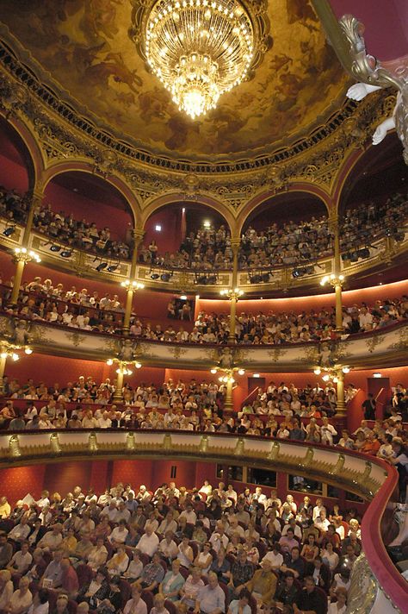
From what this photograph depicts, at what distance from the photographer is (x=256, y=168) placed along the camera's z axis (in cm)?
1834

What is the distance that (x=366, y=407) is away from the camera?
41.0 ft

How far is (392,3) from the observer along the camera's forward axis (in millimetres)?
2021

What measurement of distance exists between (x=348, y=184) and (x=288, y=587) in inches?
559

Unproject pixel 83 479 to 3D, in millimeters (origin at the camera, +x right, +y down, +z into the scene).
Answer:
(-4182, 5938, 13594)

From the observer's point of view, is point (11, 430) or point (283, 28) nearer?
point (11, 430)

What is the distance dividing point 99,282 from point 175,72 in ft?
31.8

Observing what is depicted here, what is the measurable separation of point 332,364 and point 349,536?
286 inches

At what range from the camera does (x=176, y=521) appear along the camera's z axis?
28.1ft

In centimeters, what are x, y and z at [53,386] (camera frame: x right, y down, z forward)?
(-608, 322, 1591)

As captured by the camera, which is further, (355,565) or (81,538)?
(81,538)

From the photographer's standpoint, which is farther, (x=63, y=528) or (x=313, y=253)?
(x=313, y=253)

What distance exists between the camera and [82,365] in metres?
17.0

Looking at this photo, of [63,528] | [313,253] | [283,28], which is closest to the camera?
[63,528]

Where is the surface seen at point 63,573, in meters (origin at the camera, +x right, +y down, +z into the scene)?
(-2.23, 4.21, 6.24)

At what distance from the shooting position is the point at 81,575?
6.32 meters

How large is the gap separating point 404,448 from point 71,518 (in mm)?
6974

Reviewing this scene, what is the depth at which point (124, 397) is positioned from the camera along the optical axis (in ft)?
50.6

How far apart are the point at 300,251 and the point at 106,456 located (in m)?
11.2

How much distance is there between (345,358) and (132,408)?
793 centimetres

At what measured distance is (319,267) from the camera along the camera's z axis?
1598 cm

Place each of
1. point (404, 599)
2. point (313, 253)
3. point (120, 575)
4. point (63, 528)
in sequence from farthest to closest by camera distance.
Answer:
point (313, 253) > point (63, 528) > point (120, 575) > point (404, 599)

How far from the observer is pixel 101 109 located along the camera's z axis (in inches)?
637
